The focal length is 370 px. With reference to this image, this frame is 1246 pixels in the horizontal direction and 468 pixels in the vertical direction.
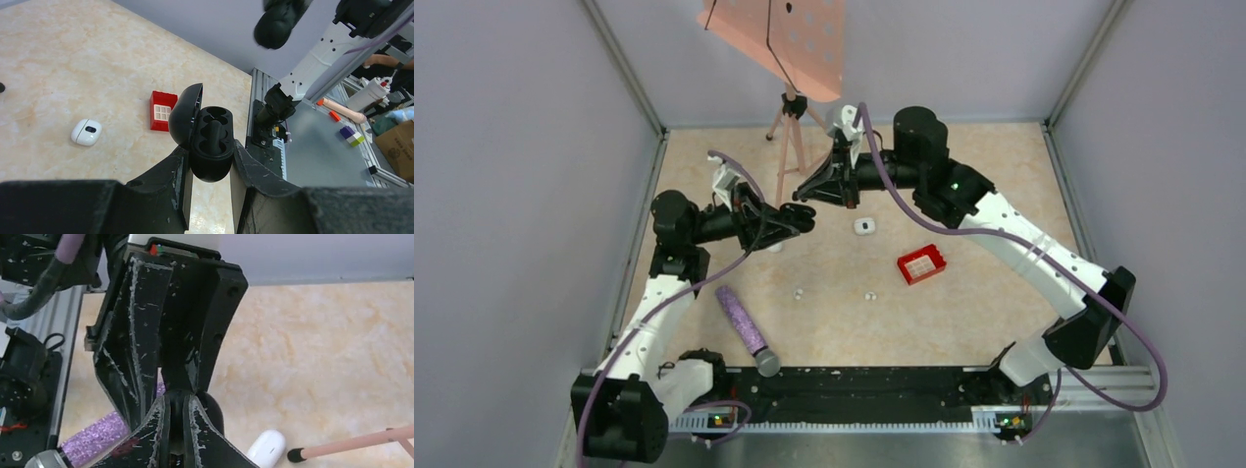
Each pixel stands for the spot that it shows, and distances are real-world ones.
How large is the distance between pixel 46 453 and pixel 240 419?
281mm

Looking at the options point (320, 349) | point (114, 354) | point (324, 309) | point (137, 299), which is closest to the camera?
point (137, 299)

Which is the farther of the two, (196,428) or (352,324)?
(352,324)

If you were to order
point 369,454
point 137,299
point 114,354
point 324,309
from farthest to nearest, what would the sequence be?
point 324,309
point 369,454
point 114,354
point 137,299

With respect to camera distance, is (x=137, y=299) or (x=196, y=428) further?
(x=137, y=299)

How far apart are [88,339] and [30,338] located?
27.2 cm

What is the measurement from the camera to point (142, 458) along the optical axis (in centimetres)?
8.4

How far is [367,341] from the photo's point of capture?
660 mm

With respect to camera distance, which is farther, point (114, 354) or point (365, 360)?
point (365, 360)

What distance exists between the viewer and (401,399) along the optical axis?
23.28 inches

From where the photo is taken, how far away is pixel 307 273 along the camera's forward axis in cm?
80.9

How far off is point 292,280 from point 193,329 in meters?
0.62

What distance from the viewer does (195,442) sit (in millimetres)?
95

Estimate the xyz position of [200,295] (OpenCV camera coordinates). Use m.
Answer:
(-0.004, -0.035, 0.233)

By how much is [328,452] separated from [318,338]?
0.25 metres

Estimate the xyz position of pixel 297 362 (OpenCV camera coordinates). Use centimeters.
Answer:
(15.3, 2.0, 62.8)

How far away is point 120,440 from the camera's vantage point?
52.0cm

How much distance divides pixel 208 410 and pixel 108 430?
0.33 m

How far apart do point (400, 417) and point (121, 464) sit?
0.59 meters

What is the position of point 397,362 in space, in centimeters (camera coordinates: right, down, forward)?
(32.3, 2.0, 63.4)

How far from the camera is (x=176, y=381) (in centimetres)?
24.9

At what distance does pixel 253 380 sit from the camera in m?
0.60

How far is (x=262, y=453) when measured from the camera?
1.663ft
